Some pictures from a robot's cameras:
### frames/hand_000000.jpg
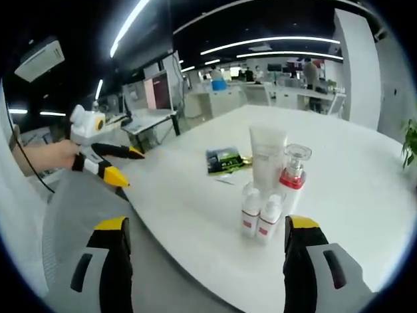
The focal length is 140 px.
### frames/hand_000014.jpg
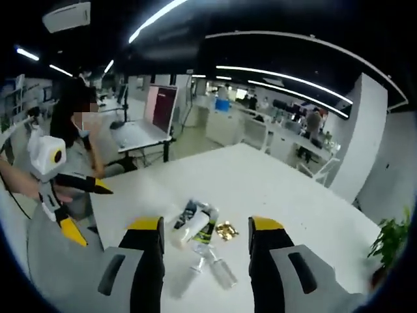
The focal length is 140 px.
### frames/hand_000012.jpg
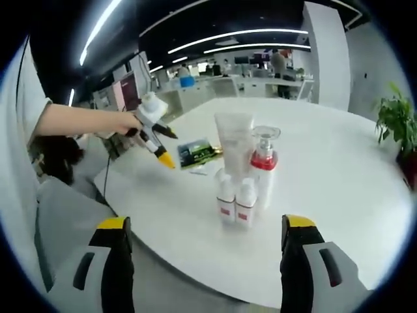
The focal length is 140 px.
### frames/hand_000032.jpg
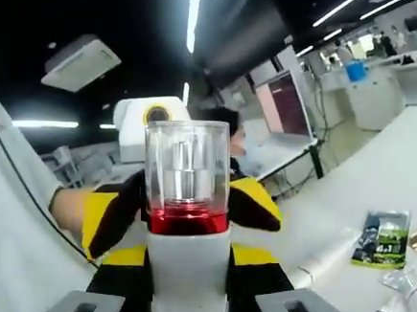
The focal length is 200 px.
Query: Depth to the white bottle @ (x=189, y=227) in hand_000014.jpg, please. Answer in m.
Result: 0.347
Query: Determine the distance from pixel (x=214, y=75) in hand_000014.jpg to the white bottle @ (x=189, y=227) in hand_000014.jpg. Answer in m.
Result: 5.748
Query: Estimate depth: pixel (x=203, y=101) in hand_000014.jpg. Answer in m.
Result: 3.349
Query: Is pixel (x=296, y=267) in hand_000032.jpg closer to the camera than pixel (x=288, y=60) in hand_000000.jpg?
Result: yes
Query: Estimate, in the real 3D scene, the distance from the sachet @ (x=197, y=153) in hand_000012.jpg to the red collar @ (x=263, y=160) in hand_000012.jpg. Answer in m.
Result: 0.305
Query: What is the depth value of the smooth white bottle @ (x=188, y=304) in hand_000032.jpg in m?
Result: 0.081
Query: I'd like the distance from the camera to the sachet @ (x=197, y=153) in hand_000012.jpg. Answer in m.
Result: 0.467
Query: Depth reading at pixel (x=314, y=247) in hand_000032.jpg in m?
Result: 0.371
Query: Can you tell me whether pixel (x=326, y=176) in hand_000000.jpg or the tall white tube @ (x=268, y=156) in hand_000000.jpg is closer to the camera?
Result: tall white tube @ (x=268, y=156) in hand_000000.jpg
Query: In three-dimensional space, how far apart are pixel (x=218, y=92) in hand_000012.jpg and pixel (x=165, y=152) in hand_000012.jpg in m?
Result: 2.067
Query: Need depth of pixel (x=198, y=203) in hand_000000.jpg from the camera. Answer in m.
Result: 0.335
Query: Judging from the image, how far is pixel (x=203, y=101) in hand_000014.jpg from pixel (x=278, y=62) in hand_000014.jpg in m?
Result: 2.635
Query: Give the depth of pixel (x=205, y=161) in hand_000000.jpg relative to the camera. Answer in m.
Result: 0.502
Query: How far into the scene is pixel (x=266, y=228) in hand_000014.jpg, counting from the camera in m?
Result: 0.081
